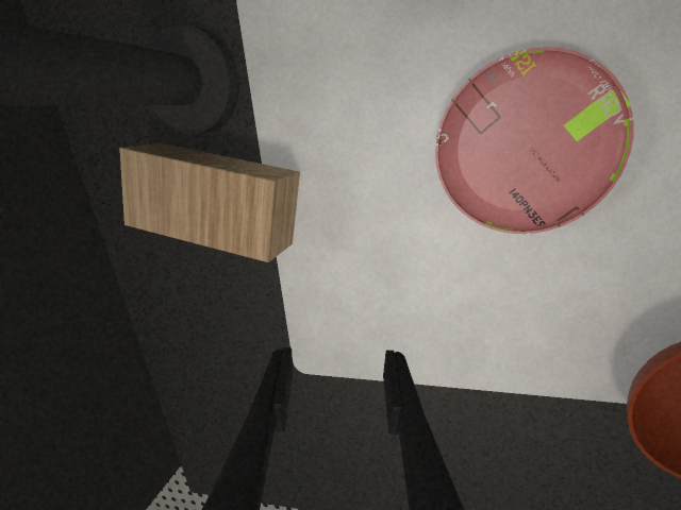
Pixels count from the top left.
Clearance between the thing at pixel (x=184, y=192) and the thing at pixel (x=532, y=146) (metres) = 0.12
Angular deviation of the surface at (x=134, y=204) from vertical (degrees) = 90
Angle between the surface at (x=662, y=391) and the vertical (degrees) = 85
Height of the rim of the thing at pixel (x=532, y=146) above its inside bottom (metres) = 0.01
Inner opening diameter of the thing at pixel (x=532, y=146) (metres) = 0.13
